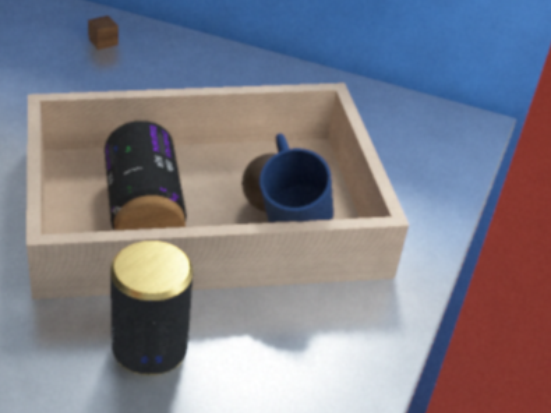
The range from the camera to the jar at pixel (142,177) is 956 mm.
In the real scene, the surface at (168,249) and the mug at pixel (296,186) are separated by 219 mm, point to point.
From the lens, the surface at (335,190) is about 1101 mm away.
